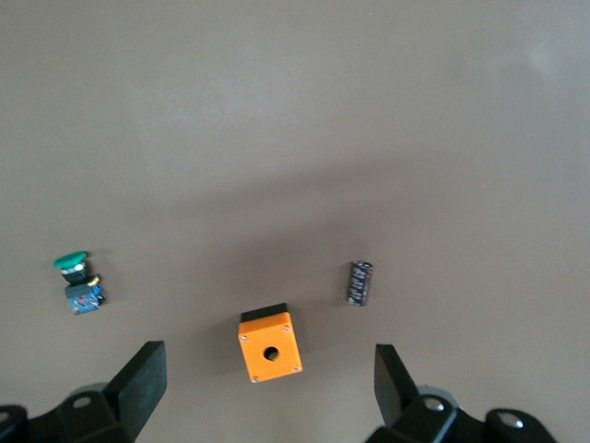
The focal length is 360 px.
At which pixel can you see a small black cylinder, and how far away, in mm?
(360, 281), 523 mm

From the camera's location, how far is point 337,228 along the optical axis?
525 mm

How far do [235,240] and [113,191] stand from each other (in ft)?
0.572

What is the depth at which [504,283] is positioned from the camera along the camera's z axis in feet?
1.911

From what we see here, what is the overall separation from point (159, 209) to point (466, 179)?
0.448 metres

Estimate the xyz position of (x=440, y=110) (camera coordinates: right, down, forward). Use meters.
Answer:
(0.202, -0.159, 0.502)

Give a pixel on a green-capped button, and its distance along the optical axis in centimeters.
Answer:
(76,279), 46.6 centimeters

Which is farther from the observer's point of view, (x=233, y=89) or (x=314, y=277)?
(x=314, y=277)

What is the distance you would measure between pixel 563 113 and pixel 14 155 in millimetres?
764

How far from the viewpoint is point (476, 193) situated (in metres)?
0.539

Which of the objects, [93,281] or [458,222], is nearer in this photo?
[93,281]

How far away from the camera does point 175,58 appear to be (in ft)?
1.463

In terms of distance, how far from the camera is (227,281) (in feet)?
1.718

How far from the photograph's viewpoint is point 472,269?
0.569 m

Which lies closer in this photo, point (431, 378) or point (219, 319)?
point (219, 319)

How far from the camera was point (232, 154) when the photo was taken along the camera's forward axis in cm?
48.2

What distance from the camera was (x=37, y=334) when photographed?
0.507 m

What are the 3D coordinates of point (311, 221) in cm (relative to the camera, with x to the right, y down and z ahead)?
(2.0, -0.3, 51.7)

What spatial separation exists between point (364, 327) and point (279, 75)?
1.300 ft
